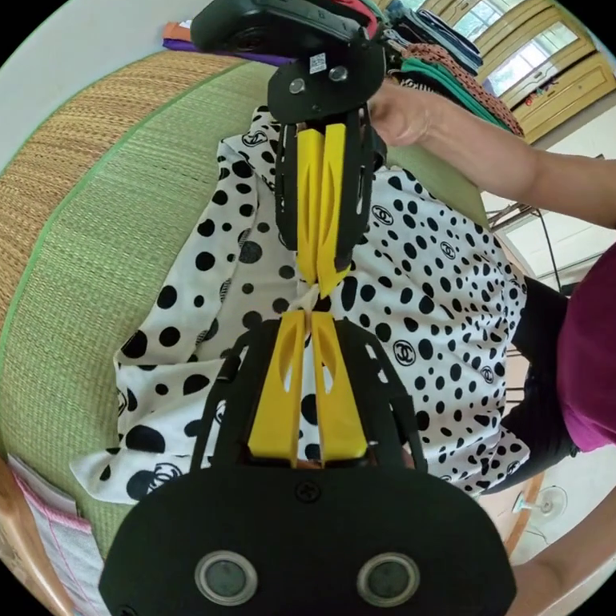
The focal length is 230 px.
Prompt: What's the z-distance of the spot at (183, 263) from the camera, in cm?
Response: About 19.7 cm.

Prompt: What's the z-distance of the spot at (169, 448) from the camera, in cm?
Response: About 13.9 cm.

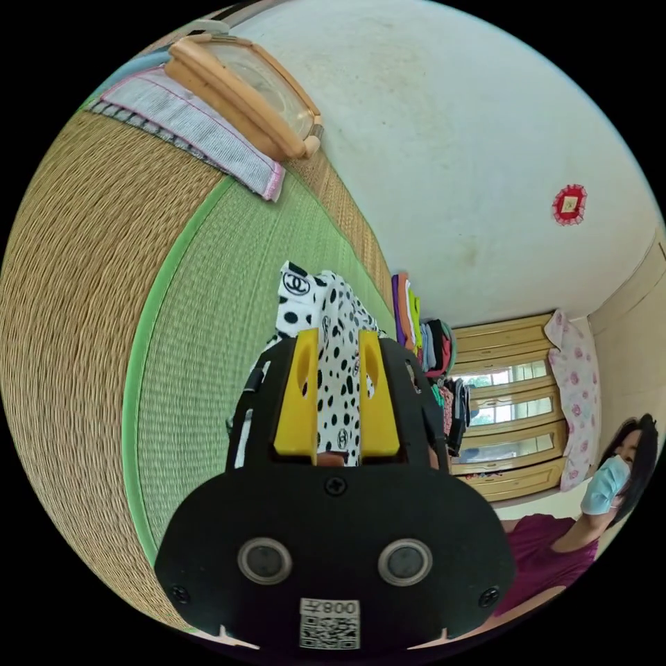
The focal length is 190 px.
Prompt: What's the z-distance of the spot at (316, 287) from the camera, in cm?
Response: About 30.4 cm.

Prompt: What's the z-distance of the spot at (259, 400) from the camera, in cm?
Response: About 7.7 cm.

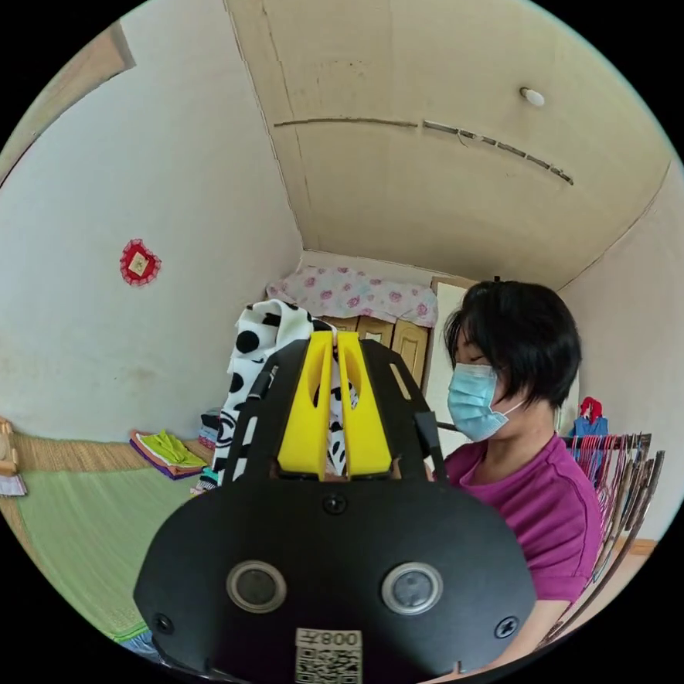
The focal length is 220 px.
Prompt: What's the z-distance of the spot at (402, 321) from the camera, in cm?
Response: About 217.3 cm.

Prompt: What's the z-distance of the spot at (256, 177) from the camera, in cm?
Response: About 162.4 cm.

